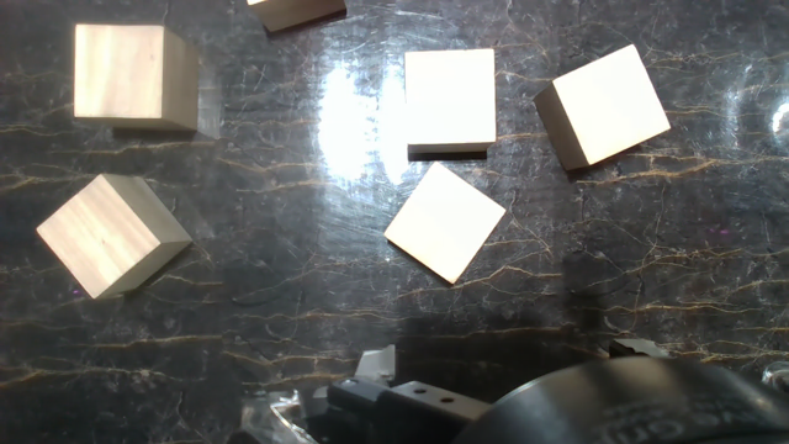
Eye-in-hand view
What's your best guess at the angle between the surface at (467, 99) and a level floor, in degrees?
3 deg.
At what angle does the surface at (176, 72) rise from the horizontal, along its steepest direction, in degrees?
88 deg.
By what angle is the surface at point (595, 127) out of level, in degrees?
2 deg.
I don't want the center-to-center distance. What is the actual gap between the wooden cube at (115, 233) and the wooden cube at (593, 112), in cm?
26.8 cm.
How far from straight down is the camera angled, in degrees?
1 deg.
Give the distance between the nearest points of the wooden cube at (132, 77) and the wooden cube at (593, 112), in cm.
24.6 cm.
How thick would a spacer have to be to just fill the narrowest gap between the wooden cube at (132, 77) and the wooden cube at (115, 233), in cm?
3.3 cm.
